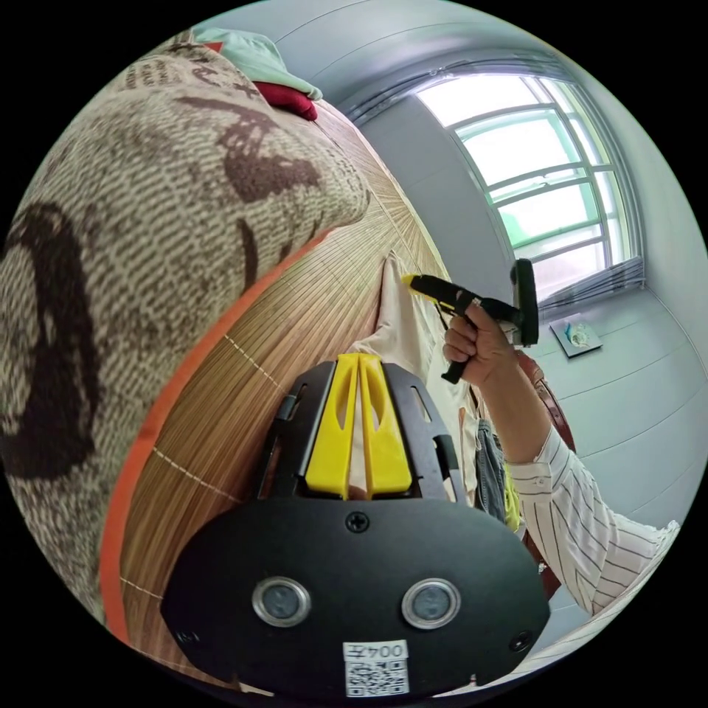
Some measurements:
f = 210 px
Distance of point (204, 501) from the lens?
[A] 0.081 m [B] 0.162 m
[A]
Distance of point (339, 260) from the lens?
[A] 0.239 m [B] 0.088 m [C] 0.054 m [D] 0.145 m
[A]
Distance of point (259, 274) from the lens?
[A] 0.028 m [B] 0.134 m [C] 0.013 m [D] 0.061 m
[D]
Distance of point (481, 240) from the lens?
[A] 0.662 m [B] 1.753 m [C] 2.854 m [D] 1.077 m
[B]
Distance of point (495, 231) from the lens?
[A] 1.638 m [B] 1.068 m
[A]
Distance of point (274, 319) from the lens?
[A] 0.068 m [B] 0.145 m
[B]
